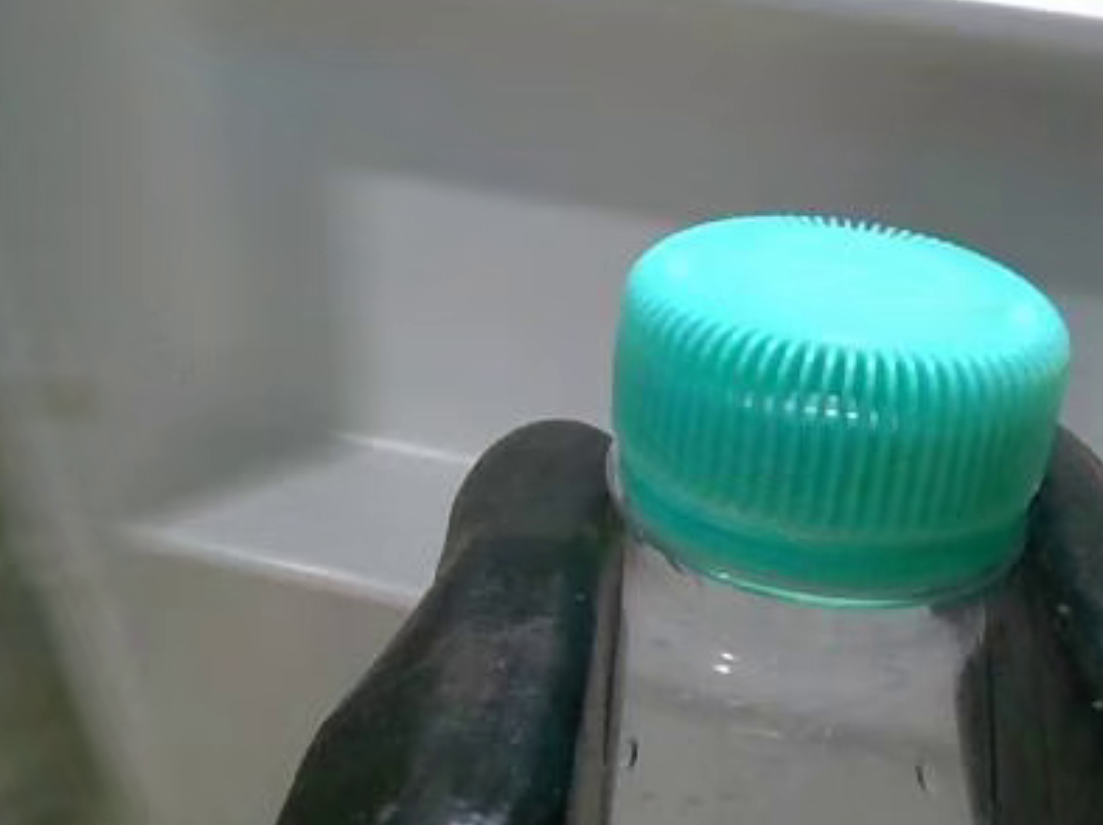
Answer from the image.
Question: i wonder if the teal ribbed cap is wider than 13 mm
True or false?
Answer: true

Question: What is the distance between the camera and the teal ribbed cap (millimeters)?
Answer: about 67 mm

